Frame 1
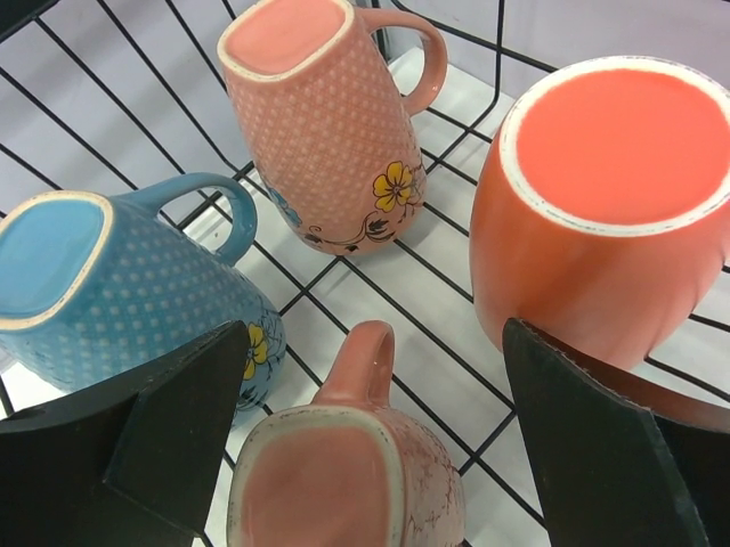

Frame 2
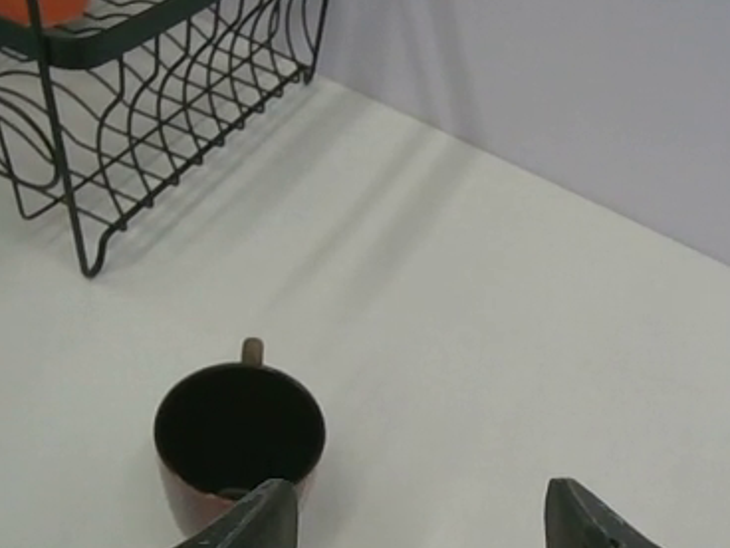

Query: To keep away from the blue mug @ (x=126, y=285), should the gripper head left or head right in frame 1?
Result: Right.
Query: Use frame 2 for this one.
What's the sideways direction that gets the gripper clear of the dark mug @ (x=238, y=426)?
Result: Right.
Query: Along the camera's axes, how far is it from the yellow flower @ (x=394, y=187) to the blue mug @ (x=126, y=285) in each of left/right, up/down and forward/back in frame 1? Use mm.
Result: Left by 88 mm / down by 44 mm / back by 67 mm.
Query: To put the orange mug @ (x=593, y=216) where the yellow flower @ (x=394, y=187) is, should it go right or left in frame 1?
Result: Left.
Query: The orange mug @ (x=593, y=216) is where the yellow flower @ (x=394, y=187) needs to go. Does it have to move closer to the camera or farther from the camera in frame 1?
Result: Closer.
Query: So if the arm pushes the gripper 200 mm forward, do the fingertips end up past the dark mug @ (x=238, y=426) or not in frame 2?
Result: Yes.
